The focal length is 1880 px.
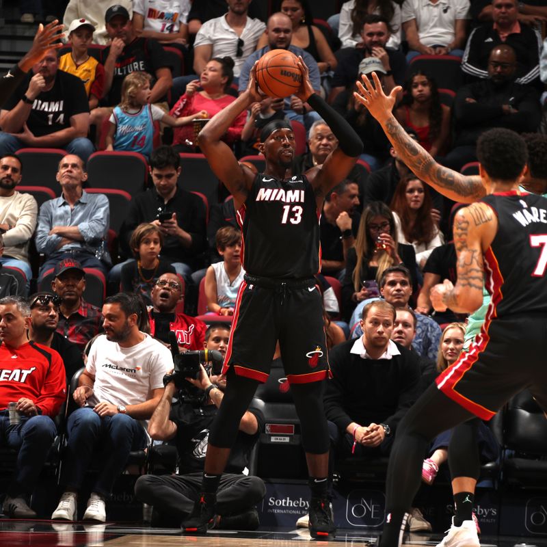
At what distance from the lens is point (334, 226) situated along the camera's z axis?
17578 mm

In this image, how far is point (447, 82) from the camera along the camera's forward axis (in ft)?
71.7

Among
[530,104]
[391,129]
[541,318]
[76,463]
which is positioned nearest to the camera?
[541,318]

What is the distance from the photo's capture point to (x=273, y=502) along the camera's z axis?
13.4 m

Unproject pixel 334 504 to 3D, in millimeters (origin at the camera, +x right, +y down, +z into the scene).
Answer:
(432, 1653, 13430)

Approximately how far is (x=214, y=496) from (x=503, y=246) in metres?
2.99

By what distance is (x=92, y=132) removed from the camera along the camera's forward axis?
21.5m

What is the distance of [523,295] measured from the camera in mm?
7863

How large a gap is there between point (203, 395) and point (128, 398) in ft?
4.20

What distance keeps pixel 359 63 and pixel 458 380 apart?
44.1 feet

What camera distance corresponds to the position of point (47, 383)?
13.7 m

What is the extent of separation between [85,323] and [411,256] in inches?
122

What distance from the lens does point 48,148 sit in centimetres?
1966

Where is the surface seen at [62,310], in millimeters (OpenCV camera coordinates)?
(-1762, 311, 15703)

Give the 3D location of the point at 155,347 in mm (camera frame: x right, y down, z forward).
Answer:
(-869, 546, 13844)

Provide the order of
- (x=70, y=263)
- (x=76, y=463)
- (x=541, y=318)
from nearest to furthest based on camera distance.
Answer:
(x=541, y=318), (x=76, y=463), (x=70, y=263)

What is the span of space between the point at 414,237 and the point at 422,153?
8094 millimetres

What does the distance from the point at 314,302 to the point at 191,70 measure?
524 inches

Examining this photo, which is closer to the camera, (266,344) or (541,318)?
(541,318)

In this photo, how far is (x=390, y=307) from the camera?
13727 millimetres

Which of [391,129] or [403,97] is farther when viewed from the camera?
[403,97]

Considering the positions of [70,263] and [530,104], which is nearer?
[70,263]

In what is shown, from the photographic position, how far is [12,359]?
13.8 meters
